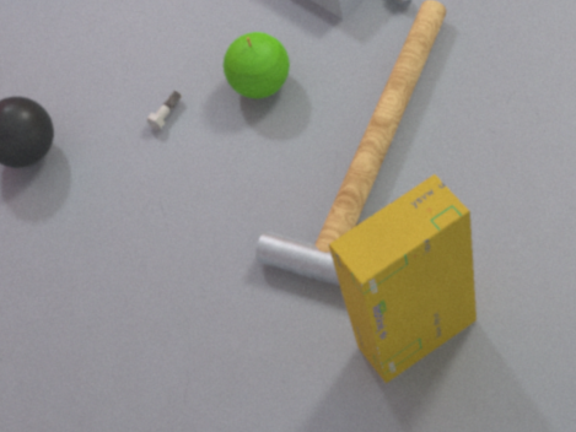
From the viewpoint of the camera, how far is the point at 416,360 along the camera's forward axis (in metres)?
0.834

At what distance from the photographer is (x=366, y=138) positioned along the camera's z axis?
0.926 metres

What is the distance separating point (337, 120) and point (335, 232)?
13.4cm

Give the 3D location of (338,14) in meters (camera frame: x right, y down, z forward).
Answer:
(0.049, -0.196, 1.030)

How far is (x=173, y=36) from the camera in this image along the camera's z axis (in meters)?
1.059

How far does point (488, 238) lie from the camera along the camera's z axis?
883 millimetres

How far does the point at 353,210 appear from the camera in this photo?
893mm

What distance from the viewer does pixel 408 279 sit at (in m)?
0.724

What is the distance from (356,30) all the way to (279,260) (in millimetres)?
267

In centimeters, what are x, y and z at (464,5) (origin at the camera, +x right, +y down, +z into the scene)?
(16.9, -20.1, 101.4)

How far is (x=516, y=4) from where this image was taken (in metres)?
1.004

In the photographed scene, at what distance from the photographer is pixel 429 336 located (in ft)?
2.676

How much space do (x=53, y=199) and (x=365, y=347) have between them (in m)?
0.339

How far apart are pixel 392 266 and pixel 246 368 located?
8.32 inches
